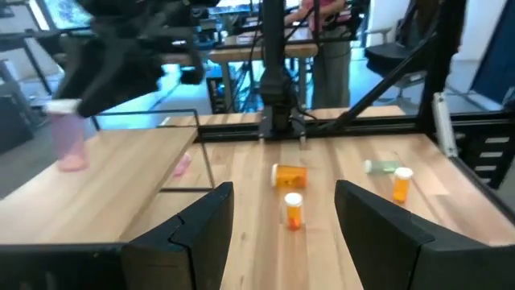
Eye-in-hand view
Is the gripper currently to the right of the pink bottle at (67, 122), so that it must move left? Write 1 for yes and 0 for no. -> 1
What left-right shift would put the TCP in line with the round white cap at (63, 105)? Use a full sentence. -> Measured sideways from the fingers, the position of the round white cap at (63, 105) is 6.9 inches to the left.
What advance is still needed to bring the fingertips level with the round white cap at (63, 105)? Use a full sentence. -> Ignoring sideways offset, the round white cap at (63, 105) is ahead of the fingertips along the gripper's pointing direction by 4.6 inches.
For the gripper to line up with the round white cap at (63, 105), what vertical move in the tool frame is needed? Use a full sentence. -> In tool coordinates, the vertical delta from the gripper's pointing axis to the round white cap at (63, 105) is 0.6 inches up.
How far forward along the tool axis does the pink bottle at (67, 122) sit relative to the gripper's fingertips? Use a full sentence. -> The approach-axis offset between the TCP and the pink bottle at (67, 122) is 4.4 inches.
